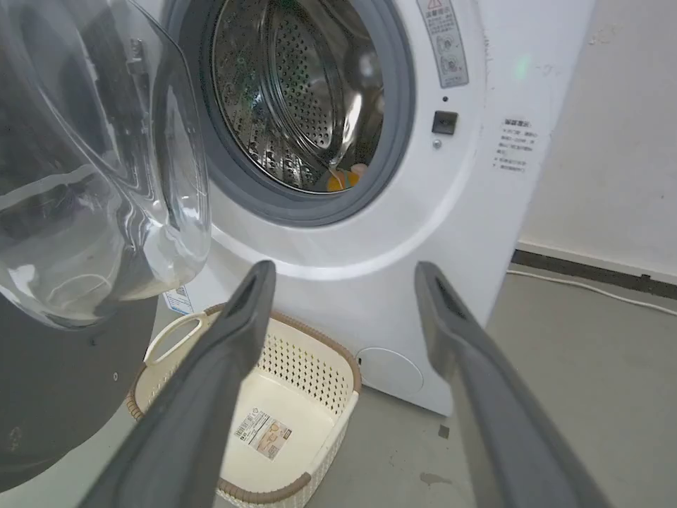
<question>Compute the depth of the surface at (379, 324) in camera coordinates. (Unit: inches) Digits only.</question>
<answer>20</answer>
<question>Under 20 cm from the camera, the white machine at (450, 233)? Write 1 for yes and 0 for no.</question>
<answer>0</answer>
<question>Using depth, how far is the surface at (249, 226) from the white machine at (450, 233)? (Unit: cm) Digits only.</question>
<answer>31</answer>
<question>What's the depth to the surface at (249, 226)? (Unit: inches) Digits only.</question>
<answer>21</answer>
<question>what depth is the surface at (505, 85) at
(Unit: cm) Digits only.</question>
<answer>29</answer>
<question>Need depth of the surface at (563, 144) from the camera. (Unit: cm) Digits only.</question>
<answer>76</answer>
